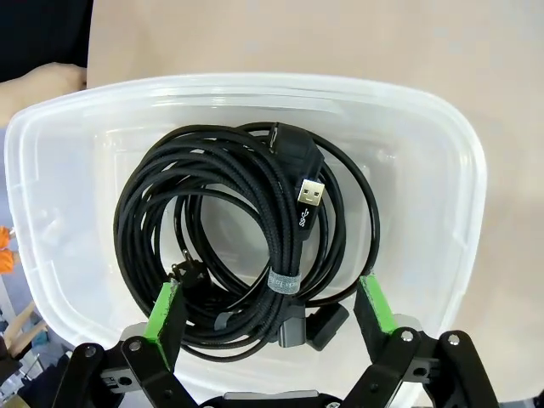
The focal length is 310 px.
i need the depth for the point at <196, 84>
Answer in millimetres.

Approximately 134 mm.

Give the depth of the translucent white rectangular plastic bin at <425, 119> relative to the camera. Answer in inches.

Approximately 4.6 in.

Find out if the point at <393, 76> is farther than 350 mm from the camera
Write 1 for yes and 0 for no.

0

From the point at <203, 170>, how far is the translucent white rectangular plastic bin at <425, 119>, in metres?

Approximately 0.138 m.

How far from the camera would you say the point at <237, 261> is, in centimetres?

Approximately 27.9 cm.

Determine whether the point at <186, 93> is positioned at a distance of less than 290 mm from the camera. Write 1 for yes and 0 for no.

1

